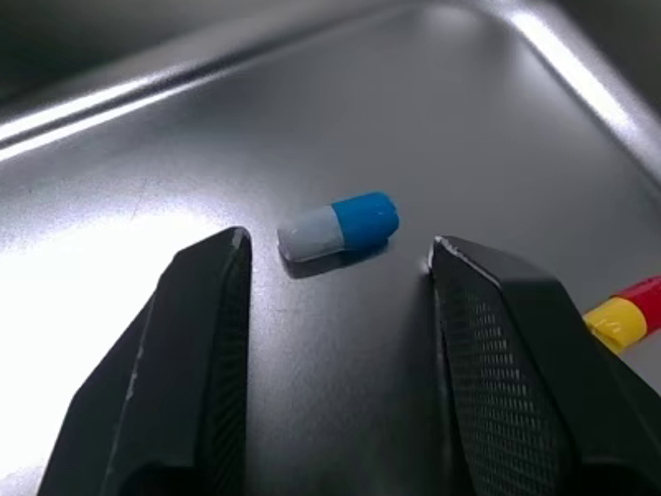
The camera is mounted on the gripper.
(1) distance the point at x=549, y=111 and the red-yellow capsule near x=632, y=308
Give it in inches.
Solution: 1.9
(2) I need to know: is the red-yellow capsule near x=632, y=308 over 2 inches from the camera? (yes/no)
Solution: Yes.
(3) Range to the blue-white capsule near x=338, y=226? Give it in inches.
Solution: 4.2
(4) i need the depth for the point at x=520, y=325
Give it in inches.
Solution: 2.7
